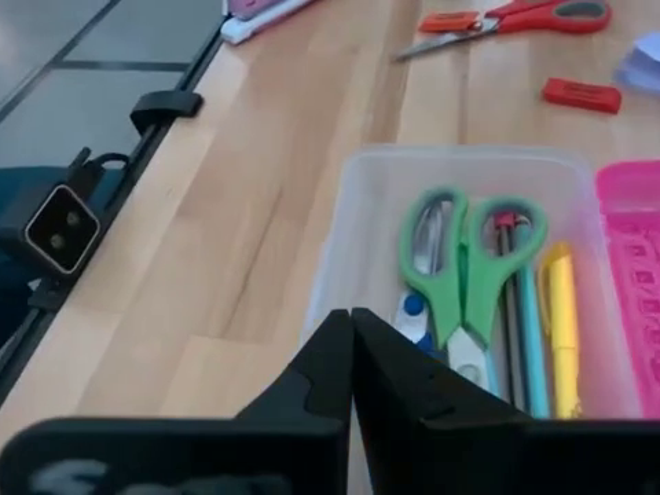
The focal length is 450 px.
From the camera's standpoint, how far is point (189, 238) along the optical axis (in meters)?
0.287

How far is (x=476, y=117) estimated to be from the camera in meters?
0.327

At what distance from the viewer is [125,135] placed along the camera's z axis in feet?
5.461

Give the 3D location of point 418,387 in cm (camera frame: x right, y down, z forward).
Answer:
(1.3, 2.1, 6.7)

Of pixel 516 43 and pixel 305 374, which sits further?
pixel 516 43

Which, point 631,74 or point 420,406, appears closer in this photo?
point 420,406

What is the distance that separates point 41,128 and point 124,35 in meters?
0.713

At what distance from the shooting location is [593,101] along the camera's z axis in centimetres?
31.7

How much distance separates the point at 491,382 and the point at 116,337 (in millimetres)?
200

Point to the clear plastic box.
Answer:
(365, 206)

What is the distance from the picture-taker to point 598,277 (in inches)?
8.06

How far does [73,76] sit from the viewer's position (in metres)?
1.973

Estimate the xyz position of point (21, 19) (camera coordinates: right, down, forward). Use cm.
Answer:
(-173.2, -127.7, 239.0)

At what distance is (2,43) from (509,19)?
2.796 metres

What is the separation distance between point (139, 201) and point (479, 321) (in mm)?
238

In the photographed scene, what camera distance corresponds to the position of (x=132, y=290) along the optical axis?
0.874 feet

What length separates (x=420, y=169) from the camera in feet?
0.930

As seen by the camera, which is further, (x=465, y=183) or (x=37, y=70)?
(x=37, y=70)
